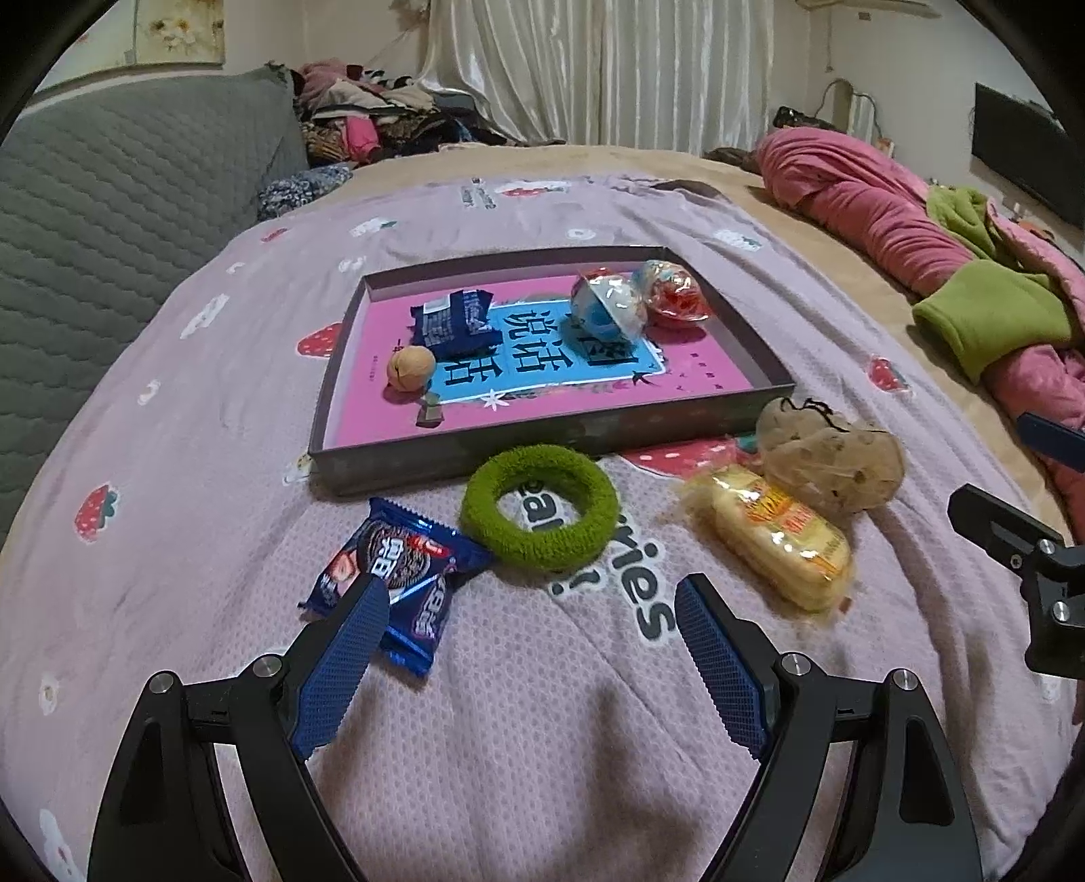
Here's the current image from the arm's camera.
> Give me the width of the small round nut, please. In millimeters, please. No need to be exact.
32 millimetres
> Of the small round nut and the blue cookie pack seen at [401, 577], which one is farther from the camera?
the small round nut
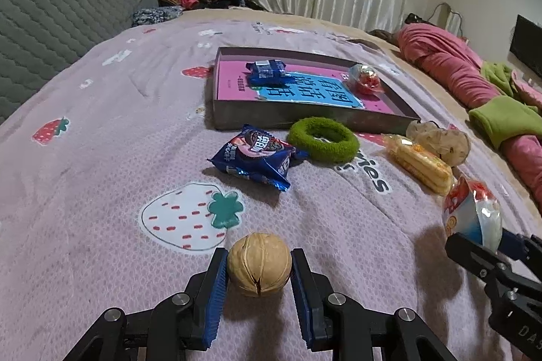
> Give me the width of the tan walnut, please. In millimeters, please. No need to be exact.
31 millimetres
